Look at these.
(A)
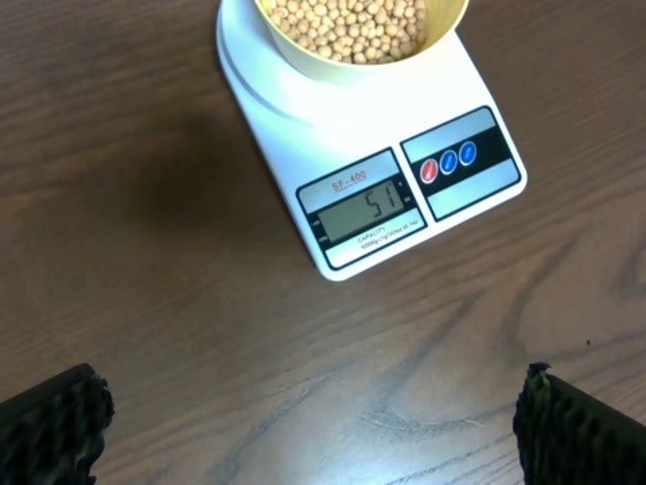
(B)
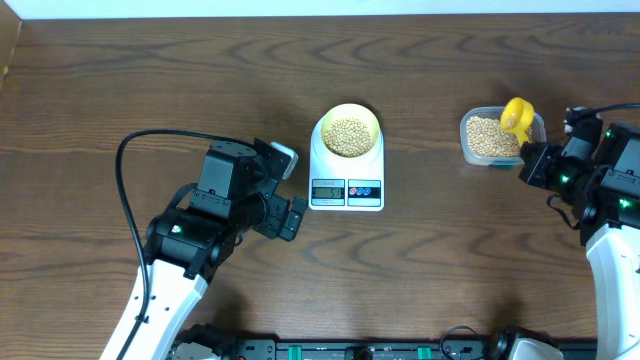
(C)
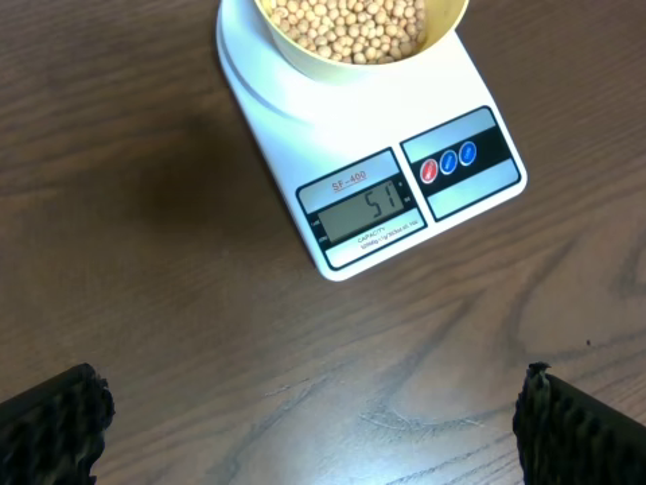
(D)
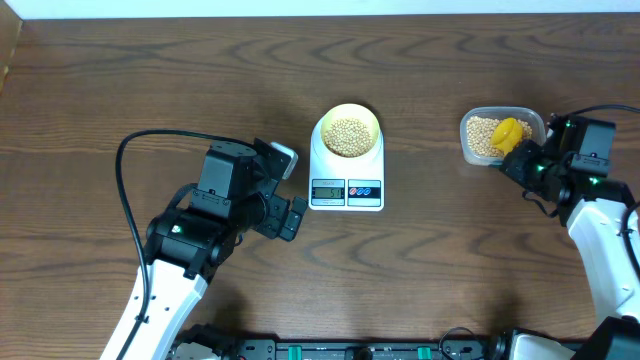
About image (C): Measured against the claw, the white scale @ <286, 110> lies left.
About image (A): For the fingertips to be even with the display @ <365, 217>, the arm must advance 0.178 m.
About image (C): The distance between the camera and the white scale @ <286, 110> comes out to 0.263 m.
